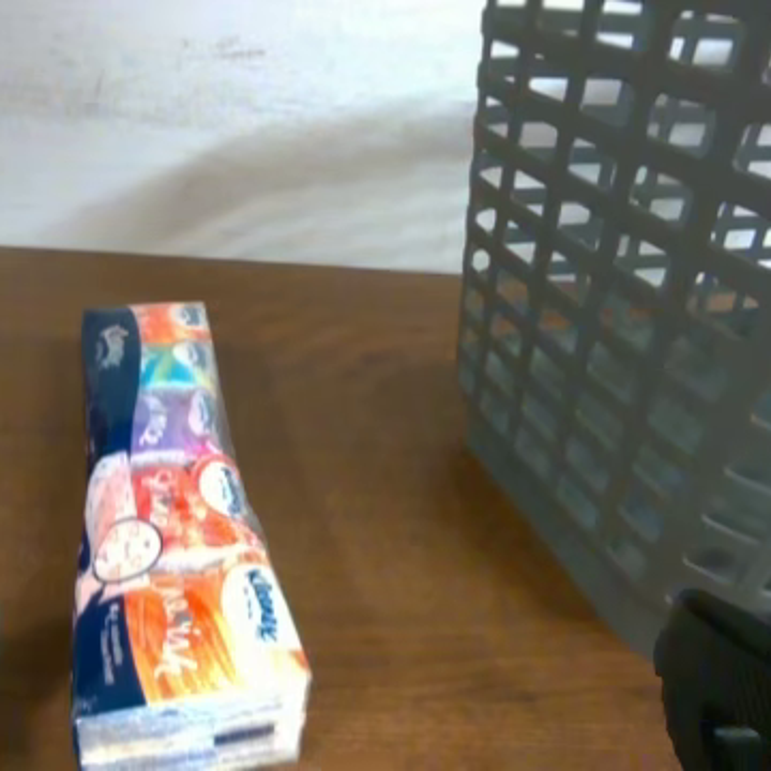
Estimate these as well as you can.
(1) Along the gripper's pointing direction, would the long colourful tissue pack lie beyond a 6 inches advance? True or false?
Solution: False
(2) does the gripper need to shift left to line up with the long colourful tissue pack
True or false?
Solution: True
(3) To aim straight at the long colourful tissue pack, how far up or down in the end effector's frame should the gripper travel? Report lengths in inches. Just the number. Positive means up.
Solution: -4
